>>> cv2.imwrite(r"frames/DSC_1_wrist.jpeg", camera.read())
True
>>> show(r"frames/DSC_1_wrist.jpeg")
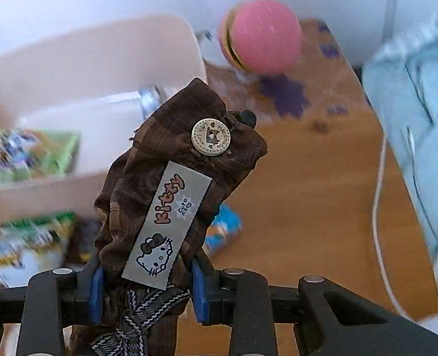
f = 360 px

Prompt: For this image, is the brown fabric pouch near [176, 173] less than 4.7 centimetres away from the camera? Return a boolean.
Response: false

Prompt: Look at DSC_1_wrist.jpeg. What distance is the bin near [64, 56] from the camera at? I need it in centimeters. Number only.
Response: 40.3

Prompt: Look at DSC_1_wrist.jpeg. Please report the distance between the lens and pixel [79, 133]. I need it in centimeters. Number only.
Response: 43.3

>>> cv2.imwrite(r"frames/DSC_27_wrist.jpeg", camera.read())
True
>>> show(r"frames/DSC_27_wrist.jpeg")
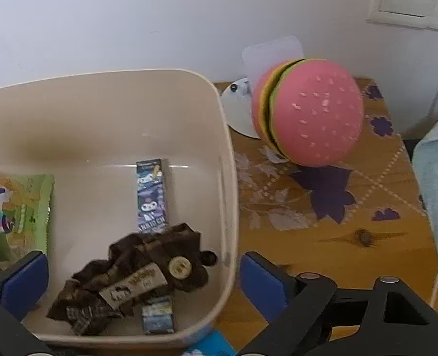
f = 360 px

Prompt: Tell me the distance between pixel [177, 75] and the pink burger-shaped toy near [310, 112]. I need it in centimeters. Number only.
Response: 11.4

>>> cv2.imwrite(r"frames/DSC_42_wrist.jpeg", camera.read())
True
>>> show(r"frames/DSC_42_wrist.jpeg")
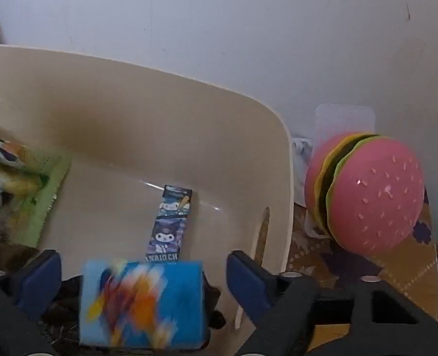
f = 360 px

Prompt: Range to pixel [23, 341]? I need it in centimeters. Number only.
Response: 5.7

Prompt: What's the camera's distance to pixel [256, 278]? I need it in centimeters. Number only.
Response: 10.4

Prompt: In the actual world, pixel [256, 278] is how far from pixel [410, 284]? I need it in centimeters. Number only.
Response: 25.2

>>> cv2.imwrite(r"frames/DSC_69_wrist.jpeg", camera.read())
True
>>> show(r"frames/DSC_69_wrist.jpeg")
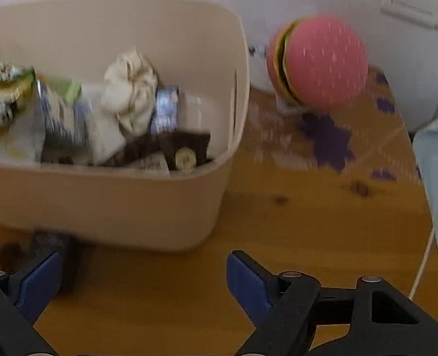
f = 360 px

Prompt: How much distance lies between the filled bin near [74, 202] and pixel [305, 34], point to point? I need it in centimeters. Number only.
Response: 24.3

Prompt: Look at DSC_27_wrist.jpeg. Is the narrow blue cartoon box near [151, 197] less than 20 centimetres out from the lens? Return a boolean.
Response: false

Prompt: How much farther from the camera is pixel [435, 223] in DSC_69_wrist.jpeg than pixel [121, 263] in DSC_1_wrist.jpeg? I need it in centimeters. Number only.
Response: 27.3

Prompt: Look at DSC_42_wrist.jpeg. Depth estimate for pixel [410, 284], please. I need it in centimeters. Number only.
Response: 28.3

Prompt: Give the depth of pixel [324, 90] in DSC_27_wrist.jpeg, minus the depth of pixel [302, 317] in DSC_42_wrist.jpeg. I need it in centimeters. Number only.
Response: 21.5

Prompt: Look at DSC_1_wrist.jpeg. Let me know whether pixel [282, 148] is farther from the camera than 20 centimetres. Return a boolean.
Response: true

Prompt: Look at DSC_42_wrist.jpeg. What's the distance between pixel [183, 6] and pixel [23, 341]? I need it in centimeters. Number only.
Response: 29.1

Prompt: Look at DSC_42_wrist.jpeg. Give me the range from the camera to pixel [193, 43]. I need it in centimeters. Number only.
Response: 31.2

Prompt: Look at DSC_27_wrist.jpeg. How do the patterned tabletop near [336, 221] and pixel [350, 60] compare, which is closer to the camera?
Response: patterned tabletop near [336, 221]

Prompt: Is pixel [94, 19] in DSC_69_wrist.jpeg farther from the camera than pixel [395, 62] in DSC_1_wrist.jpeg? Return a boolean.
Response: false

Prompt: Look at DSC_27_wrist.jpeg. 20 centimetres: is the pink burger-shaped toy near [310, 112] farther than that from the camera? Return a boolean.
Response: true

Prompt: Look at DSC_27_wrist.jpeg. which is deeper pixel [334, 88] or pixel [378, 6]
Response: pixel [378, 6]

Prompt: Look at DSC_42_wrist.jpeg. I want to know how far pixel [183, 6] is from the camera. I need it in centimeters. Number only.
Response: 28.6

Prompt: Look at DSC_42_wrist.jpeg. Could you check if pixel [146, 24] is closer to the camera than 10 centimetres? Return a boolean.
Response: false

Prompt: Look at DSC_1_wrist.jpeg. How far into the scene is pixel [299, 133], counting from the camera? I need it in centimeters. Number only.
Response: 41.7

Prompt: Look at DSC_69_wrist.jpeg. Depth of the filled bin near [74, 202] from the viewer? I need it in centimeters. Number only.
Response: 21.6

